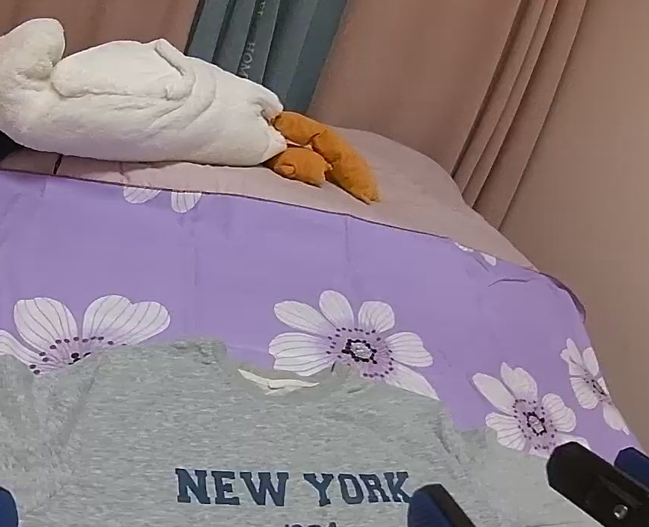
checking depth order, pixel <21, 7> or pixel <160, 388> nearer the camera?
Pixel <160, 388>
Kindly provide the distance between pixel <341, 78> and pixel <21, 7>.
About 40.7 inches
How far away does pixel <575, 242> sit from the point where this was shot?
About 59.9 inches
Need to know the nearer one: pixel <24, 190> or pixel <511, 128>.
Pixel <24, 190>
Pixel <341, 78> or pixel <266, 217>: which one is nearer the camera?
Pixel <266, 217>
